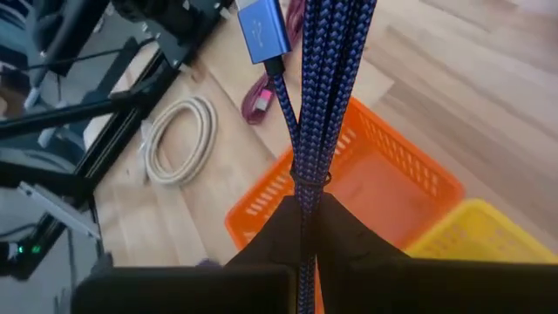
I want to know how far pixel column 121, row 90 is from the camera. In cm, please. 59.1 cm
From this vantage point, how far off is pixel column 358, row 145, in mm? 256 mm
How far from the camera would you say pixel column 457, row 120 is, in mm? 220 mm
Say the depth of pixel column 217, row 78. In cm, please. 40.9 cm
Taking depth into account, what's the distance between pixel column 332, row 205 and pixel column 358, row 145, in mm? 173 mm
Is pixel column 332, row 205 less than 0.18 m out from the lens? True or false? true
